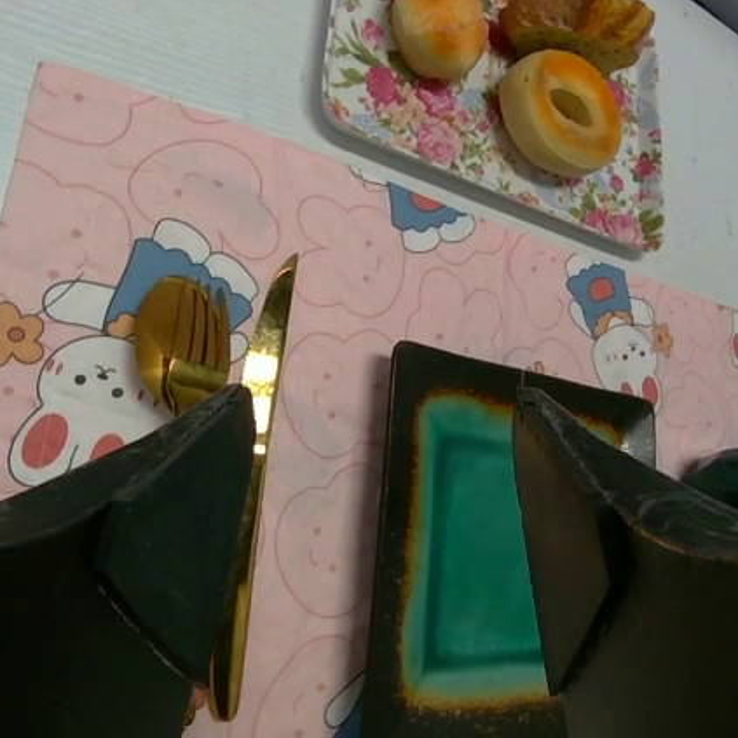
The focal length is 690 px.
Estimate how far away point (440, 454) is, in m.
0.37
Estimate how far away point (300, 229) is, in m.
0.36
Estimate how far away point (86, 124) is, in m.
0.31
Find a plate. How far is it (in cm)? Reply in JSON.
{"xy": [456, 655], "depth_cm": 35.5}
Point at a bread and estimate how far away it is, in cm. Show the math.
Pixel: (440, 27)
Endpoints: (395, 36), (483, 11)
Apparent size = sqrt((483 - 395)^2 + (36 - 11)^2) = 91 px
Actual size: about 5.7 cm
Distance from the camera = focal length * actual size / apparent size = 690 * 5.7 / 91 = 43.2 cm
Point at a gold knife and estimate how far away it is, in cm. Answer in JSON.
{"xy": [266, 353], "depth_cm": 33.8}
